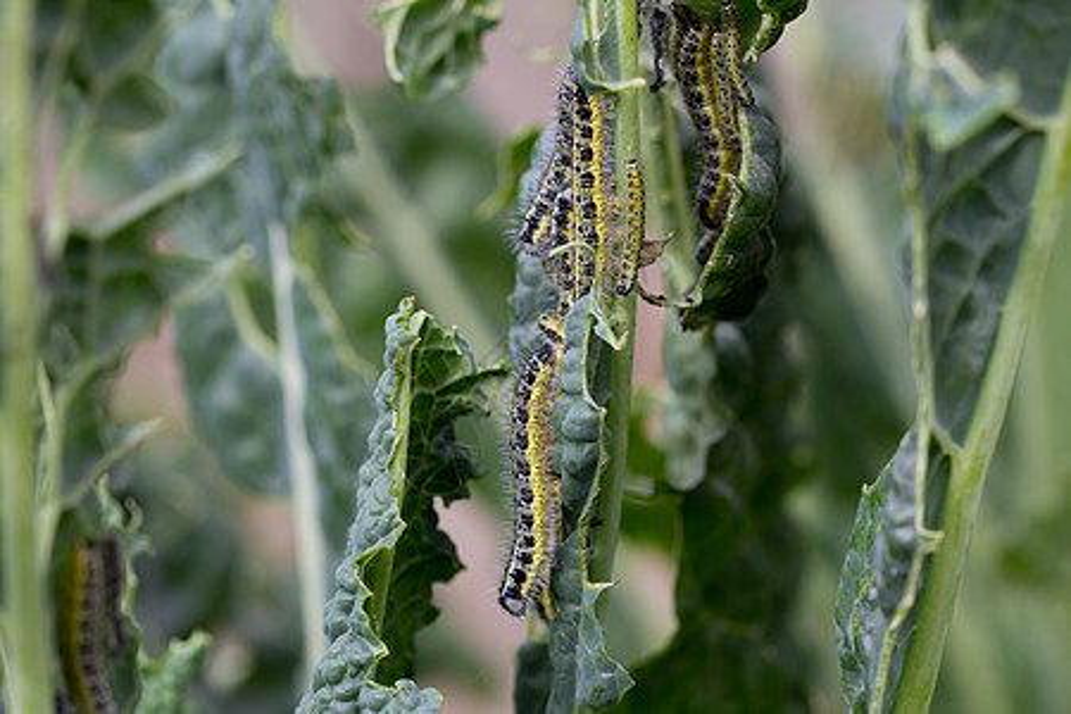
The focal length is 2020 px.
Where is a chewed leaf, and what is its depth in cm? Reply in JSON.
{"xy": [741, 232], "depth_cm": 26.2}
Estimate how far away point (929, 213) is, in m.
0.24
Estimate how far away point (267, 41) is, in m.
0.35
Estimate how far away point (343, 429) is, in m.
0.35
